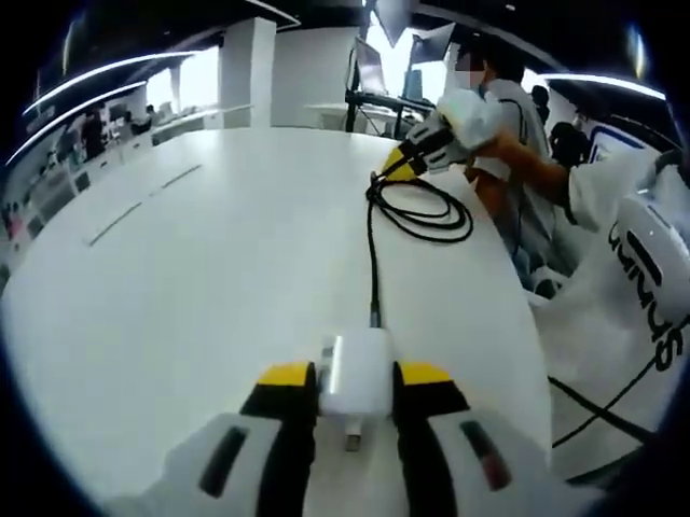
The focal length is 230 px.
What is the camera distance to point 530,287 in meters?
0.556

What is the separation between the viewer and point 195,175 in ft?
1.133

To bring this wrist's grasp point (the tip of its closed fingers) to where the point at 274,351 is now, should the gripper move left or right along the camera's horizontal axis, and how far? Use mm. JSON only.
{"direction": "left", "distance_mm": 46}

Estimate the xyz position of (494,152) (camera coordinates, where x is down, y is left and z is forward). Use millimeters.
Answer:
(-158, -219, 264)

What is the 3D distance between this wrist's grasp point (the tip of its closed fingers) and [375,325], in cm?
2.7

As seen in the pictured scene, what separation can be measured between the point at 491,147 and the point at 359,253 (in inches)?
10.20

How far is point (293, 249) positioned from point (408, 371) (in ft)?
0.509

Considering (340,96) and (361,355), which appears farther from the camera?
(340,96)

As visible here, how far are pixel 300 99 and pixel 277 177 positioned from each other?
16.123ft

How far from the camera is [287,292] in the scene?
172 millimetres

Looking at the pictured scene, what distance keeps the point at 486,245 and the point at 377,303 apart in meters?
0.189

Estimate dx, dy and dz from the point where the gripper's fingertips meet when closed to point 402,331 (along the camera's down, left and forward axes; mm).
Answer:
(3, -42, 32)

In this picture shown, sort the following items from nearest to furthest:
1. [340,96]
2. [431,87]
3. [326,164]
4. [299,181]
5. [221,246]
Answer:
[221,246] < [299,181] < [326,164] < [431,87] < [340,96]

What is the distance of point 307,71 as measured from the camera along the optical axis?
351.5 centimetres

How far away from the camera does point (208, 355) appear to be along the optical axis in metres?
0.121

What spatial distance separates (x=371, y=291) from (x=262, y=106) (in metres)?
4.871

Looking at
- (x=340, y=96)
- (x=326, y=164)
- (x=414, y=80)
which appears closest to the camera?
(x=326, y=164)

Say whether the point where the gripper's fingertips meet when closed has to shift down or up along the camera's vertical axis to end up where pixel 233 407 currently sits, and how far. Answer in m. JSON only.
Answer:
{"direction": "down", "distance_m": 0.039}

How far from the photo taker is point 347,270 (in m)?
0.197

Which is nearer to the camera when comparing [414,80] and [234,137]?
[234,137]

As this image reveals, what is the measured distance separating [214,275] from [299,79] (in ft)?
17.100

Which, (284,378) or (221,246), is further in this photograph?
(221,246)

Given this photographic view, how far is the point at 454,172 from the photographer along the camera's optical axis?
1.559 feet

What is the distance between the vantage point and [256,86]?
122.81 inches

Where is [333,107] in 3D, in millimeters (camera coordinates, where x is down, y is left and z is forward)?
(-1463, 149, 1863)

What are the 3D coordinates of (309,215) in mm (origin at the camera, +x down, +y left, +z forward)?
(-48, 45, 258)

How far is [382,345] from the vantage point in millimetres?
105
